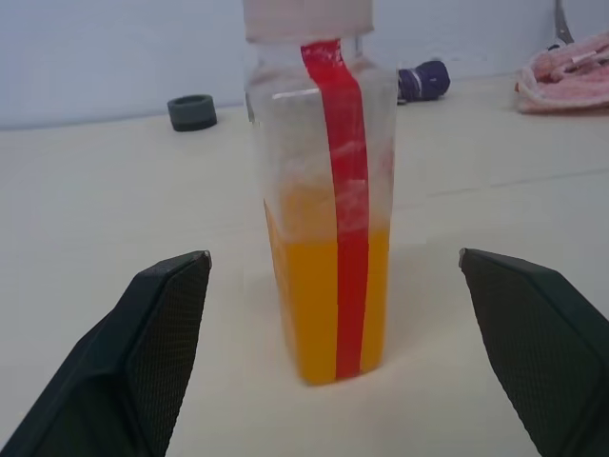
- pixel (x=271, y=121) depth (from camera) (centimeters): 11.1
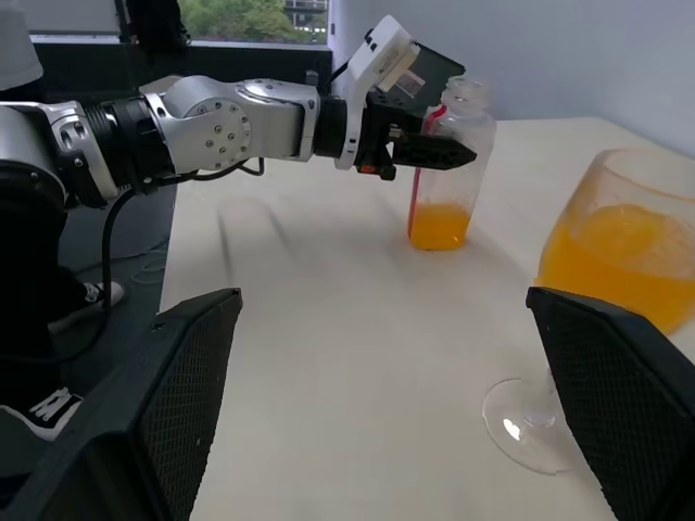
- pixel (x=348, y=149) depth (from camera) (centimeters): 36.0
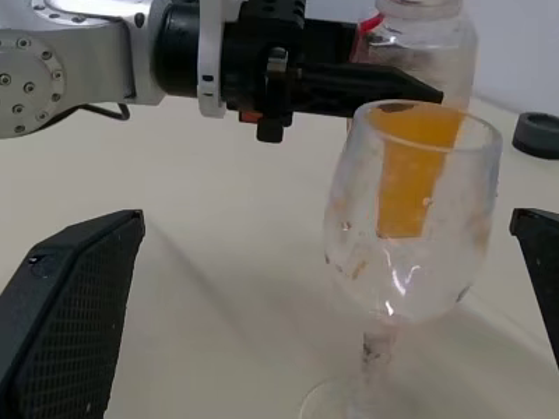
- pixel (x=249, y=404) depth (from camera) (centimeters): 30.4
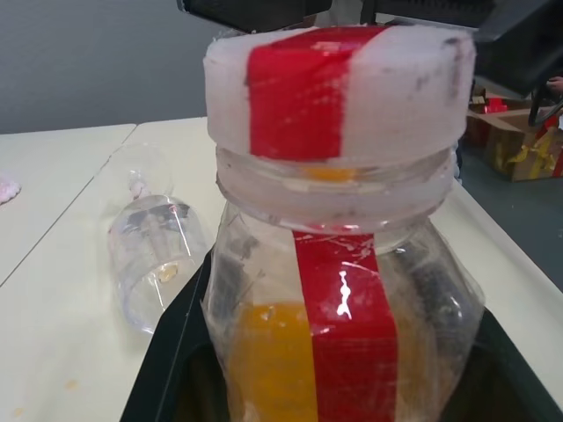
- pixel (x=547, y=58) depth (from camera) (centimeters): 7.7
